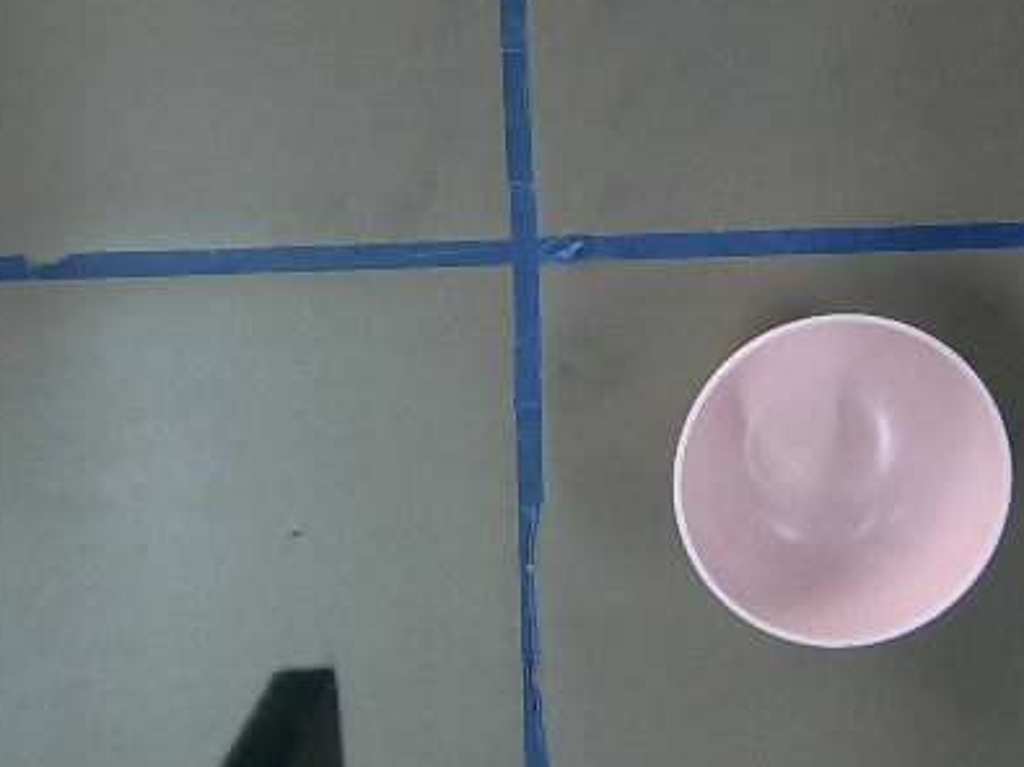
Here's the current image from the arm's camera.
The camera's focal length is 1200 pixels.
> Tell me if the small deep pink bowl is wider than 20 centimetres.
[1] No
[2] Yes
1
